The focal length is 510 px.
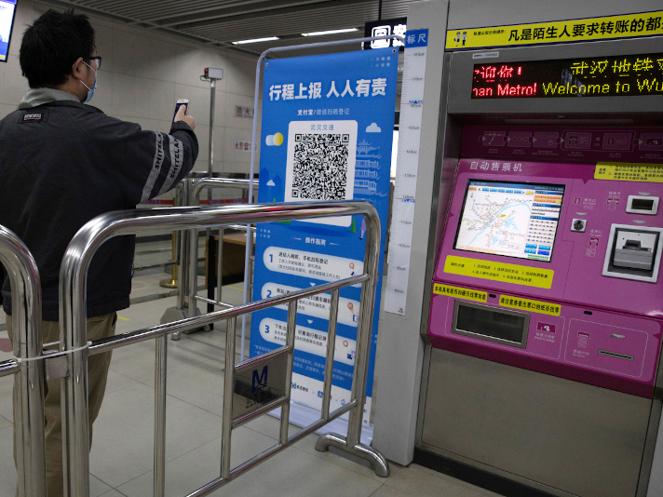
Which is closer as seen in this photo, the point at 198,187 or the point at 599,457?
the point at 599,457

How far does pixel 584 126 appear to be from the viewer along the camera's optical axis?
183cm

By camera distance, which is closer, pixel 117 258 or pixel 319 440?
pixel 117 258

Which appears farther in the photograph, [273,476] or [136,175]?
[273,476]

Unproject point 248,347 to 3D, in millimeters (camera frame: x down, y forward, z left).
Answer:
(727, 3733, 612)

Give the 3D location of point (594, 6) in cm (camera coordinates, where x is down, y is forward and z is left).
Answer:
(-78, 166, -84)

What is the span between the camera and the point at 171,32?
7.57 metres

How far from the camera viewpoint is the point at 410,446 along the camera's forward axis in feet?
7.20

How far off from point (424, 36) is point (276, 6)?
4.64 metres

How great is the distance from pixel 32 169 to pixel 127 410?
1.58 meters

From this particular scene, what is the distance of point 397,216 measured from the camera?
2.09 meters

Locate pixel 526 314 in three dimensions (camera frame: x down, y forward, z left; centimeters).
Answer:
(24, 185, -70)

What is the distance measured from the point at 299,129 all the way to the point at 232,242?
186 cm

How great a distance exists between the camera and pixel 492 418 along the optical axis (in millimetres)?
2026

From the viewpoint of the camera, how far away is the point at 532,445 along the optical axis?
6.40 feet

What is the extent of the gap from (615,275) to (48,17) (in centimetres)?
190

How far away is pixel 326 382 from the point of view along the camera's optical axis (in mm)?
1892

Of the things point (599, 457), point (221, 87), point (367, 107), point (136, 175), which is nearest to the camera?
point (136, 175)

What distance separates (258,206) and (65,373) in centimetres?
66

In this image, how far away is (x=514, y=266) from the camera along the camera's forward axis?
186cm

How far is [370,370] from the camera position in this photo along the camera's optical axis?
7.57 feet

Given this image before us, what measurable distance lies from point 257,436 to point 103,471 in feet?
2.23

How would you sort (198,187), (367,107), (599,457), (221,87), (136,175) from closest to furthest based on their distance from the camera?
1. (136,175)
2. (599,457)
3. (367,107)
4. (198,187)
5. (221,87)
